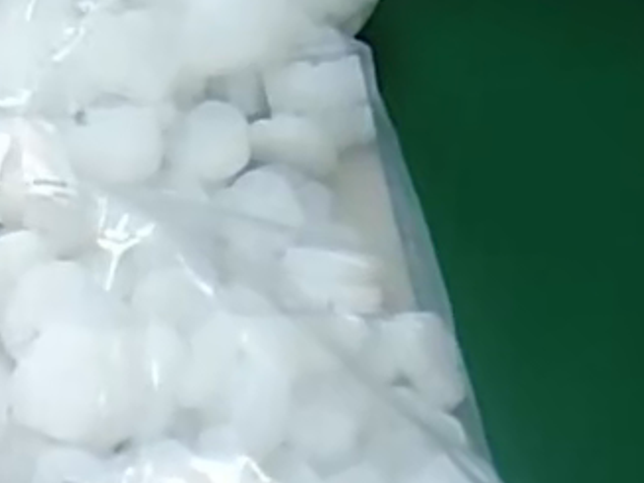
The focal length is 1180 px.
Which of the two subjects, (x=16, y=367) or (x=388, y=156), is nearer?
(x=16, y=367)

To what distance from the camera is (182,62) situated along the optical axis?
0.465 m

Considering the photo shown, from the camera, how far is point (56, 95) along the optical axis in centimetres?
44.3

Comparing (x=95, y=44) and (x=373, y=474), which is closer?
(x=373, y=474)

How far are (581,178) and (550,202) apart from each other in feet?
0.066

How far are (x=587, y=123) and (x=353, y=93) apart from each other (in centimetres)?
17.9

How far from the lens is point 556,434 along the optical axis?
710 mm

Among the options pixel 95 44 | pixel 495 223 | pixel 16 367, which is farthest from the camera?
pixel 495 223

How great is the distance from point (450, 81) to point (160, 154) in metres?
0.224

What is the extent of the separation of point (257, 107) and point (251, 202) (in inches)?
1.85

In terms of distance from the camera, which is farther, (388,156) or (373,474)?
(388,156)

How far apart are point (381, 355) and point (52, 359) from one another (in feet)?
0.370

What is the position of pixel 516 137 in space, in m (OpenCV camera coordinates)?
(0.098, -0.053, 0.640)

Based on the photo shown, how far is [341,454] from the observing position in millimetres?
387

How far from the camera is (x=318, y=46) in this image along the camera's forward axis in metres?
0.492

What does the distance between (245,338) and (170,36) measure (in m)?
0.150

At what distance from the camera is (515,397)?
70.4 cm

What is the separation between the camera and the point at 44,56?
453 mm

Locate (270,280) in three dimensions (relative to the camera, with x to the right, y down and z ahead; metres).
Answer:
(-0.018, 0.014, 0.416)

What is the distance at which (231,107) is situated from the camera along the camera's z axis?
48.0cm

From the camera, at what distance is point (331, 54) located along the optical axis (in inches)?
19.44

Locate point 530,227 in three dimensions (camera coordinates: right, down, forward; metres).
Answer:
(0.107, -0.007, 0.653)

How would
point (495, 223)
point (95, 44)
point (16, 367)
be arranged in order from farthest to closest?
point (495, 223) > point (95, 44) > point (16, 367)
